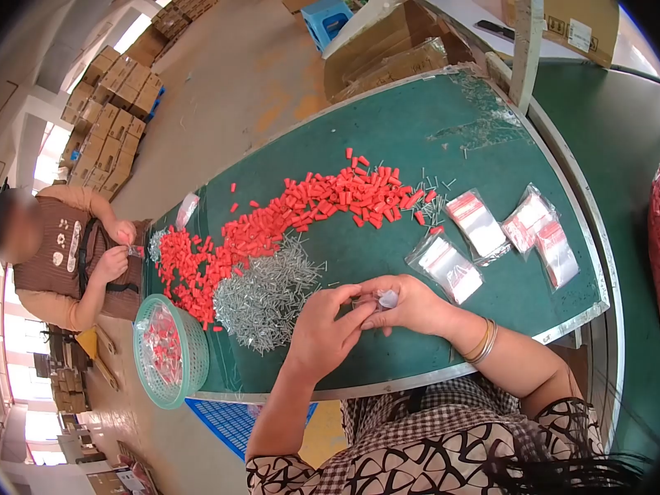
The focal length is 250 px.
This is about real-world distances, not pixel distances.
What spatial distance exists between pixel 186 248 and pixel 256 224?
9.95 inches

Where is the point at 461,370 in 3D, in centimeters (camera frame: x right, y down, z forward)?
(19.8, 18.0, 31.0)

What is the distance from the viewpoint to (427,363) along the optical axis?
1.098 feet

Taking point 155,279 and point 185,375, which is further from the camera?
point 155,279

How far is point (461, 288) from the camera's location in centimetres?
33.1

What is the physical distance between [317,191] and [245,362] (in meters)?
0.370

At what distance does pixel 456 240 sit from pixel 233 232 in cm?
44.7

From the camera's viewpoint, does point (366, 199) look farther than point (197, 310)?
No

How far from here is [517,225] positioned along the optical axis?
303 mm

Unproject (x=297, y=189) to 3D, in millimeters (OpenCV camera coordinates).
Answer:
(-63, -113, 487)

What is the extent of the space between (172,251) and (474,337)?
29.15 inches

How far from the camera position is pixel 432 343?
33.5cm

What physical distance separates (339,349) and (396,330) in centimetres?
11.5

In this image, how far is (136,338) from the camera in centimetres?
50.4

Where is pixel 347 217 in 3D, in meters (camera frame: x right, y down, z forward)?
(0.031, -0.053, 0.439)

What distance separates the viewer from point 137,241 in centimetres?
76.4

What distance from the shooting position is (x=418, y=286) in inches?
11.51

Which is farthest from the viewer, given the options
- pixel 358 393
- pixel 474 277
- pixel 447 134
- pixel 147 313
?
pixel 147 313

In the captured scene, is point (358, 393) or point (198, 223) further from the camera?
point (198, 223)

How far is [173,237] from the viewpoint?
0.644 meters

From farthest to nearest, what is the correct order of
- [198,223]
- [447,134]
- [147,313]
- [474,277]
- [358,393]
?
[198,223], [147,313], [447,134], [358,393], [474,277]

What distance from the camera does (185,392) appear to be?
1.276 ft

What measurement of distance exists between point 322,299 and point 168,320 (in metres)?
0.429
